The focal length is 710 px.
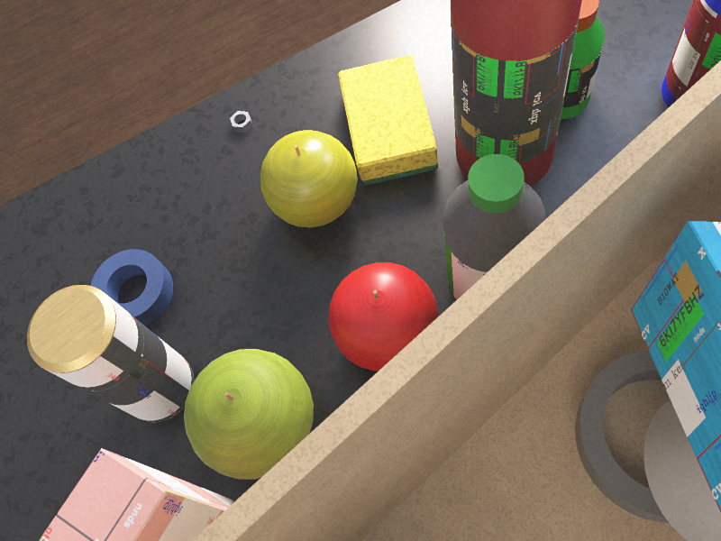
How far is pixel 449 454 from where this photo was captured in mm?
461

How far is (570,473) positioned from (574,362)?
7.4 cm

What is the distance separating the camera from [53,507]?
1.625 ft

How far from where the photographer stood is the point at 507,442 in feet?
1.530

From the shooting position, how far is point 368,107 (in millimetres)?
561

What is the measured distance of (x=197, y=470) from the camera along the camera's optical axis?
1.612ft

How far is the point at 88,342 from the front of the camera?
393mm

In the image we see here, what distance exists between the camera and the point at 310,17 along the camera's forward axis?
5.197ft

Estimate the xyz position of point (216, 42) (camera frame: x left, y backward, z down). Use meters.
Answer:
(0.323, -1.593, -0.511)

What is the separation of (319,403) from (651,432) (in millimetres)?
216

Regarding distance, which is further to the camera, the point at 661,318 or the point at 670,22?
the point at 670,22

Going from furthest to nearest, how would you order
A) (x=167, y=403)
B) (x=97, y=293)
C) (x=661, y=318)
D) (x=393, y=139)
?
(x=393, y=139) → (x=167, y=403) → (x=97, y=293) → (x=661, y=318)

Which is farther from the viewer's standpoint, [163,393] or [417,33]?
[417,33]

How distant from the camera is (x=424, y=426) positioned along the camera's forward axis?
347mm

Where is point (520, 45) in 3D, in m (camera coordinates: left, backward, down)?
(-0.090, -0.399, -0.127)

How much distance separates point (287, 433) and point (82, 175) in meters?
0.321

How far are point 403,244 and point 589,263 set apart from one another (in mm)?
203
